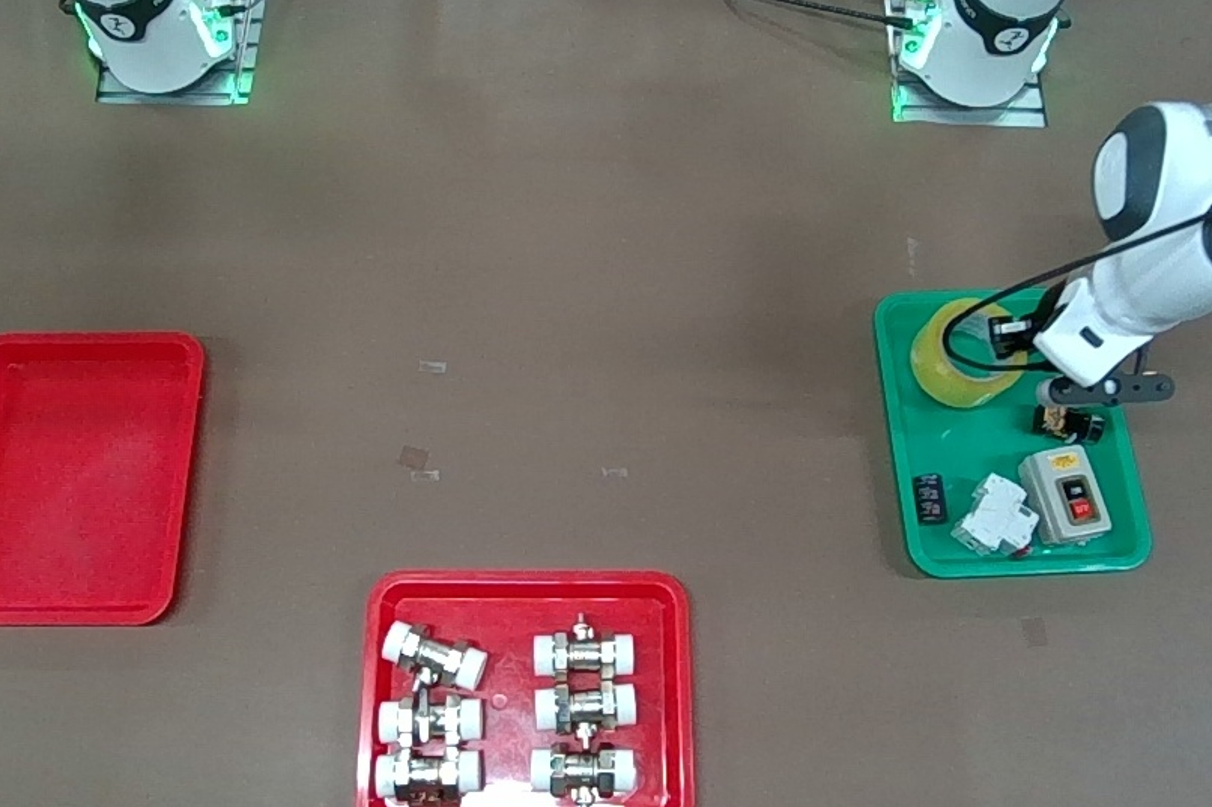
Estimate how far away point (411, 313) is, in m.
1.173
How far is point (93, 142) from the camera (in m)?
1.250
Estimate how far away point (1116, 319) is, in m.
0.834
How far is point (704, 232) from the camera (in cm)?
120.8
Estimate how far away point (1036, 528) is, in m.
1.053
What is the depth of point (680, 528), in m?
1.086
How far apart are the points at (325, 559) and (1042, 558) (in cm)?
77.5
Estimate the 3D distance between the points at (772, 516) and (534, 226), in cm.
45.4
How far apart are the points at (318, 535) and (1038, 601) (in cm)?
78.6
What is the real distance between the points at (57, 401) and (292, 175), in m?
0.391
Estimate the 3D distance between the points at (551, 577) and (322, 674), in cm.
26.1
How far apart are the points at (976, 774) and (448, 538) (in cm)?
59.9
